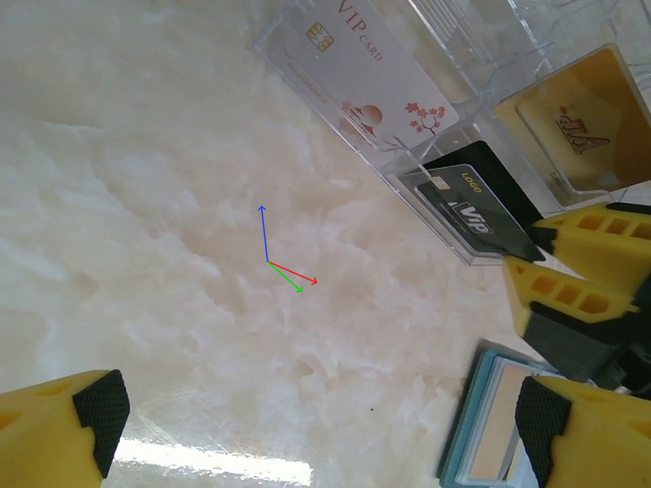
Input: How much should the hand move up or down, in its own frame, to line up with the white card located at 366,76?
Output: up by 61 mm
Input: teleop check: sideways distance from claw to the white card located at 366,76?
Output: right by 22 mm
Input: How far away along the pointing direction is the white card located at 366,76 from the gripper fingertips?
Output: around 144 mm
